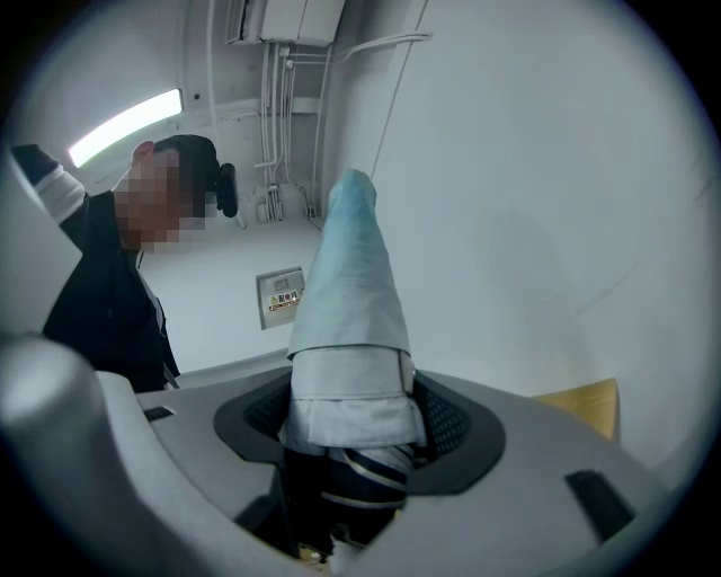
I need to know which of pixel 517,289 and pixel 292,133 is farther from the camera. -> pixel 292,133
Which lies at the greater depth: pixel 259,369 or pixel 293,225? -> pixel 293,225
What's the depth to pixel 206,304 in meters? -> 1.29
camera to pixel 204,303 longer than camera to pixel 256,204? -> No
